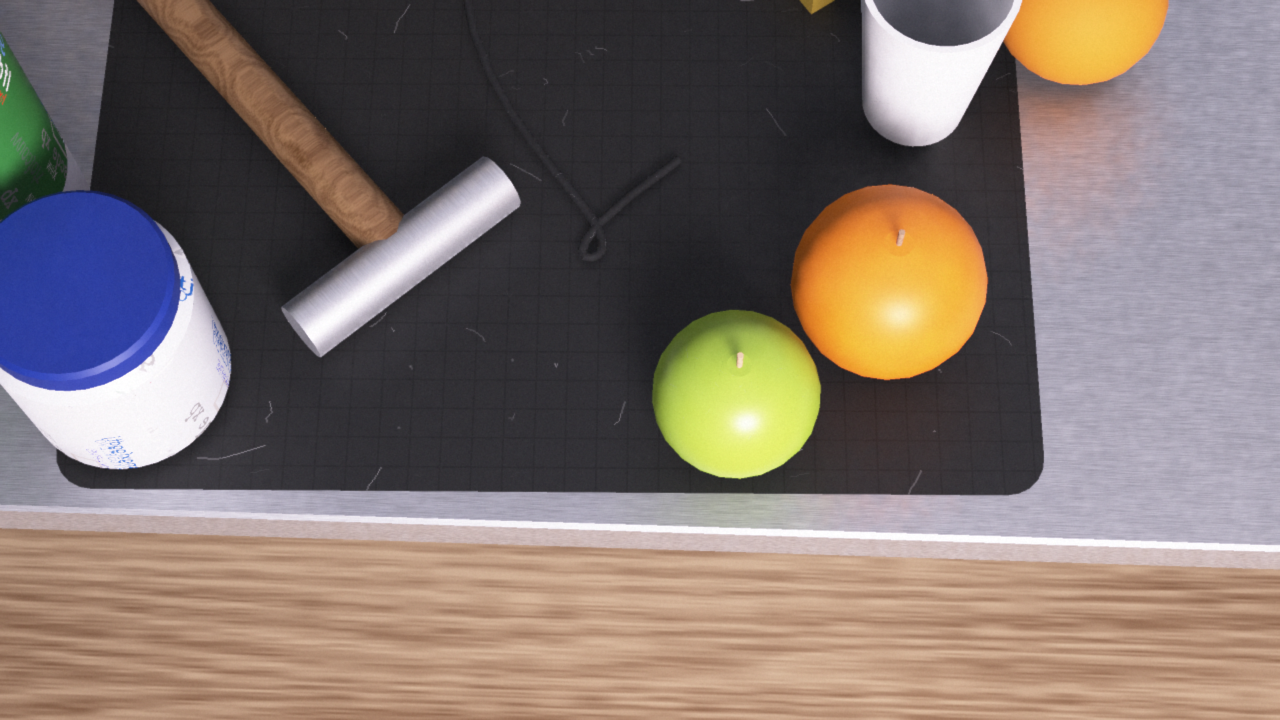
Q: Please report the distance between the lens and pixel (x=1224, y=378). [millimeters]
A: 838 millimeters
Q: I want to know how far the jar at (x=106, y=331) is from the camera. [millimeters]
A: 740 millimeters
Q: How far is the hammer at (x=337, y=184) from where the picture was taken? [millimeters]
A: 846 millimeters
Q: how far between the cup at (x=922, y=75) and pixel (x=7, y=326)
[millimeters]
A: 377 millimeters
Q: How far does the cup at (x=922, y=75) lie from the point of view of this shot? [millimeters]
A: 810 millimeters
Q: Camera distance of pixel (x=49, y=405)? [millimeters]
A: 752 millimeters
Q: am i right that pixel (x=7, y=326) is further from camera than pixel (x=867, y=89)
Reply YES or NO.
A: NO
